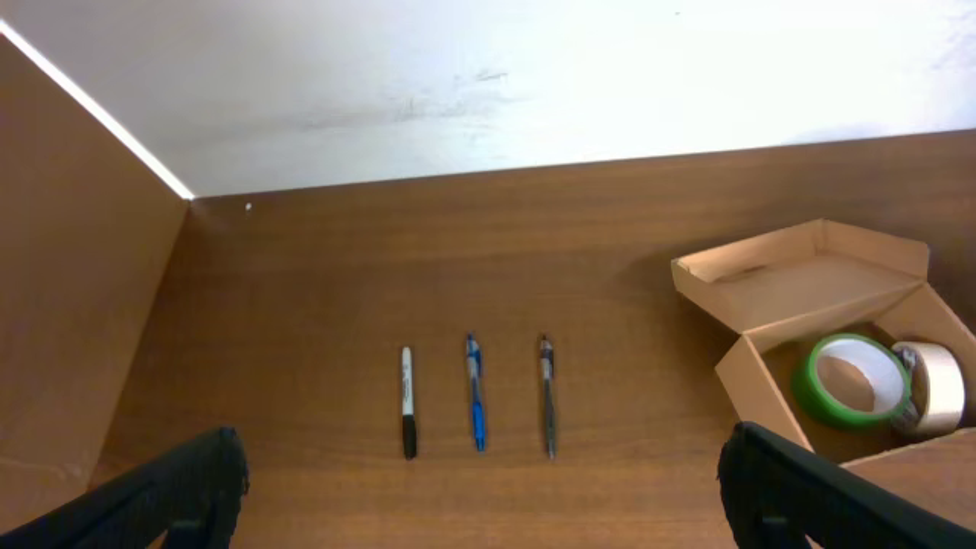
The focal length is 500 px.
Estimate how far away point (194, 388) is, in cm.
64.1
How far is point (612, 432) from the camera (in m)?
0.550
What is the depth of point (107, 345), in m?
0.638
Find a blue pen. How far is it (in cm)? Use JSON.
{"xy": [473, 343], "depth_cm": 61.7}
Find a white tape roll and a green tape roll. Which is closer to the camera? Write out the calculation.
White tape roll: pixel (931, 418), depth ≈ 45.6 cm
Green tape roll: pixel (848, 348), depth ≈ 50.7 cm
Depths: 45.6 < 50.7
Closer to the camera: white tape roll
